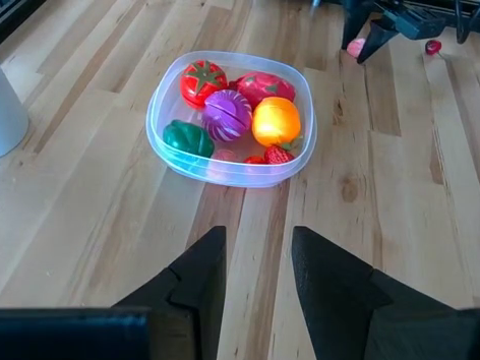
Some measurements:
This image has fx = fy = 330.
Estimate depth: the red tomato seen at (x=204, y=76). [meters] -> It's about 0.353 meters away.
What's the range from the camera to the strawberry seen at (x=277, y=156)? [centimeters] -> Depth: 32.4 centimeters.
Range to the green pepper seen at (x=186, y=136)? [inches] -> Depth: 12.4 inches.
